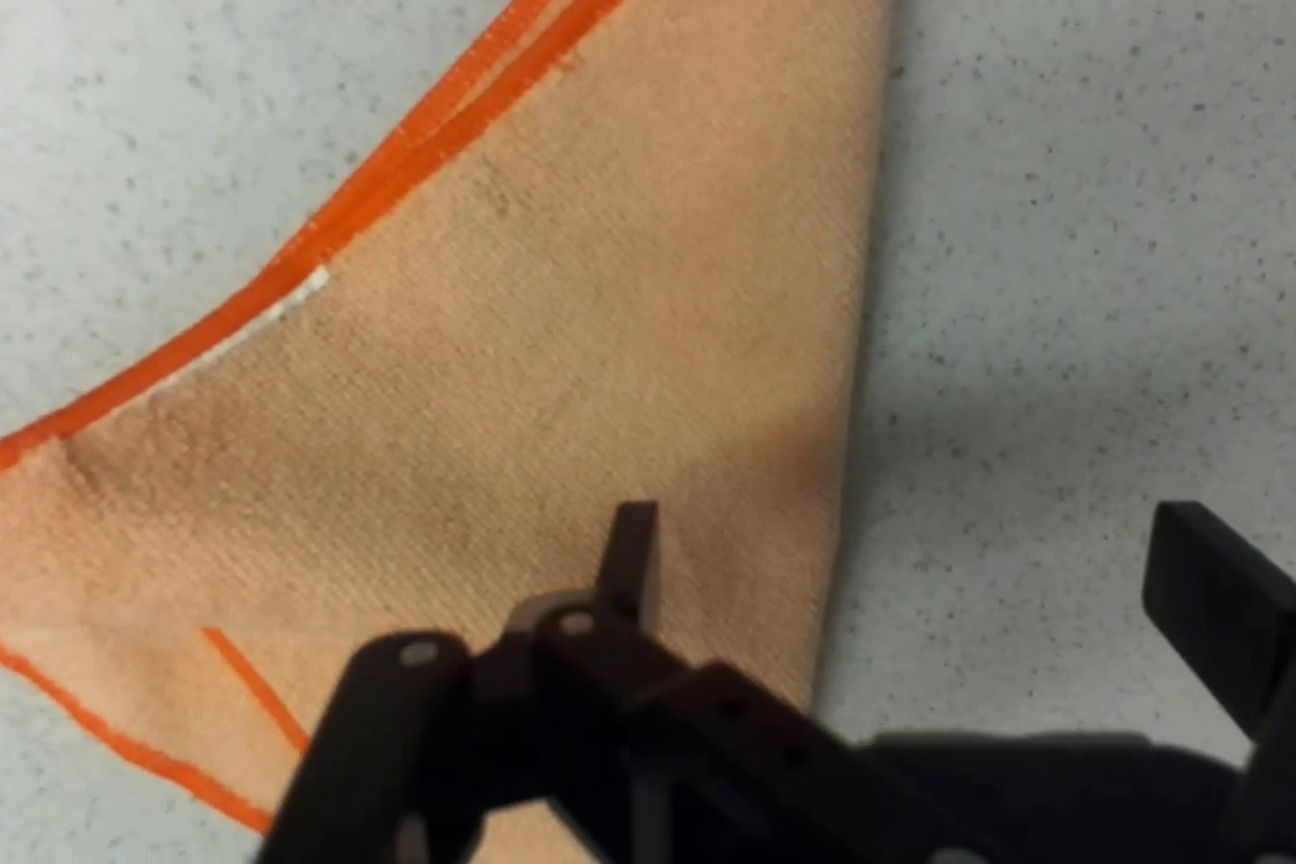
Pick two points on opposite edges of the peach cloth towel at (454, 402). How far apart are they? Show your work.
Physical size ≈ 16.6 cm
Endpoints: (74, 402), (851, 402)
Apparent size = 851 − 74 = 777 px
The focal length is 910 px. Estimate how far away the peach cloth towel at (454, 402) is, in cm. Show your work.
Distance from the camera = focal length × physical size / apparent size = 910 × 16.6 / 777 = 19.4 cm
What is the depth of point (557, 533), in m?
0.21
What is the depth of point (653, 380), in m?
0.20
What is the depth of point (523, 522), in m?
0.21
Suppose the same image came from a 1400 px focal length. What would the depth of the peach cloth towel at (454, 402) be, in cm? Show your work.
Distance from the camera = focal length × physical size / apparent size = 1400 × 16.6 / 777 = 29.9 cm
